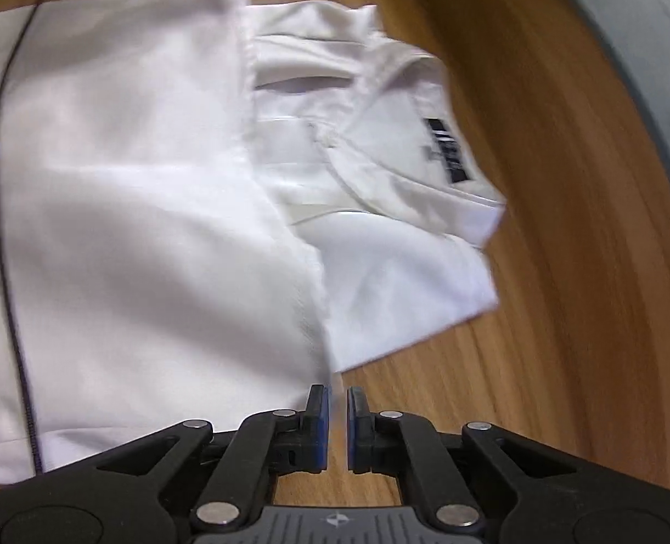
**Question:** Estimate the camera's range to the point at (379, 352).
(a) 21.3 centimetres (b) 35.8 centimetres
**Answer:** (a) 21.3 centimetres

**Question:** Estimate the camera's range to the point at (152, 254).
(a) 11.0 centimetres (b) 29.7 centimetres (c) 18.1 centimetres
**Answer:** (c) 18.1 centimetres

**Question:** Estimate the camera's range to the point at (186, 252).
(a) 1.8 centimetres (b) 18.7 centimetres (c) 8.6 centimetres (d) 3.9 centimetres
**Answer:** (b) 18.7 centimetres

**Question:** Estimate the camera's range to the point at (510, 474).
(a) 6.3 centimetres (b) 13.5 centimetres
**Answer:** (a) 6.3 centimetres

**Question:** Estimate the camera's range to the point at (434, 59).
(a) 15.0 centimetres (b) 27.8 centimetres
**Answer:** (b) 27.8 centimetres

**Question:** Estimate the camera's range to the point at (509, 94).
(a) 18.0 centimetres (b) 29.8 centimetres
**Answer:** (b) 29.8 centimetres

